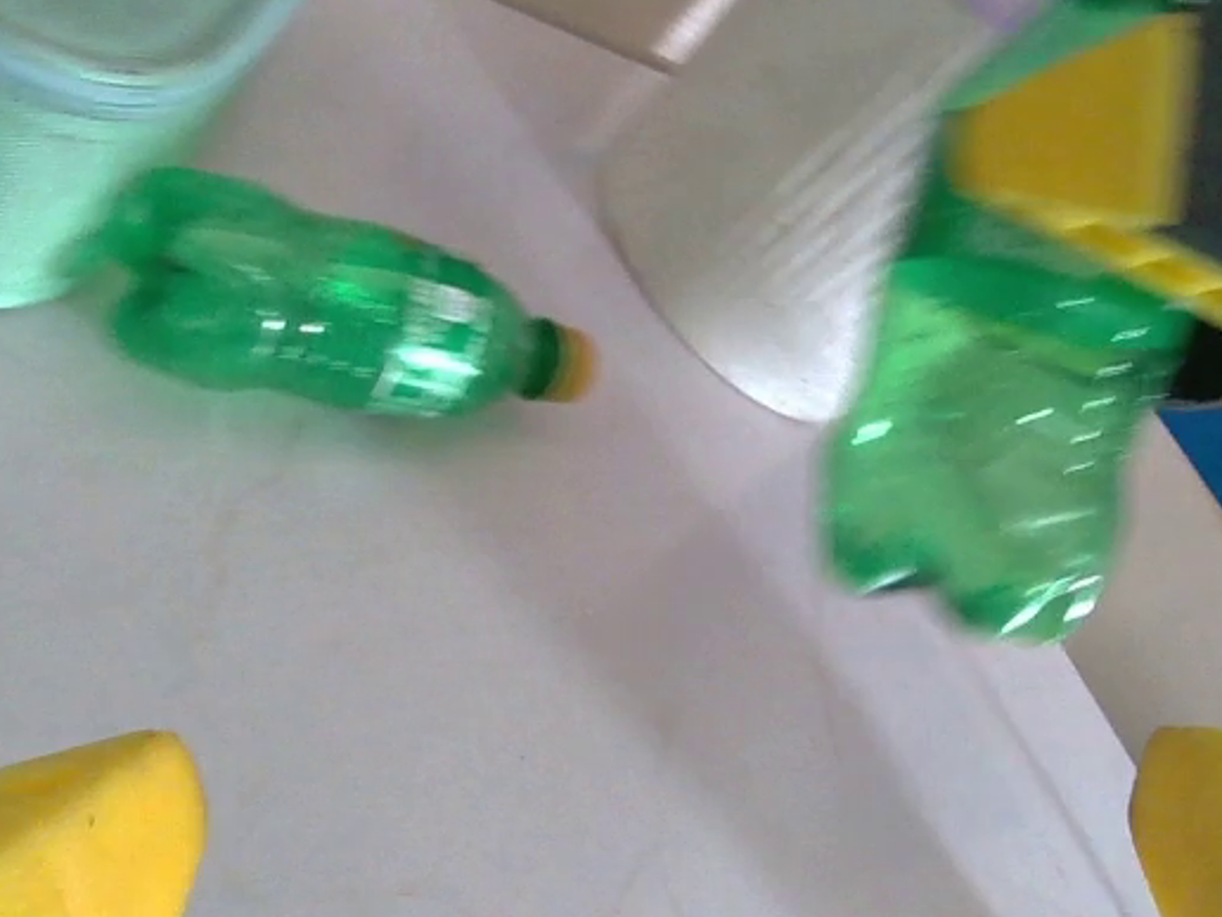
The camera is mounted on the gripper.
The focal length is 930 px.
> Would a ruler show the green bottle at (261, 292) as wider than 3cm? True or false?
True
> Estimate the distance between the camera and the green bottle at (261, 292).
Approximately 25.5cm
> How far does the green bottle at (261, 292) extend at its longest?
Approximately 16.5cm
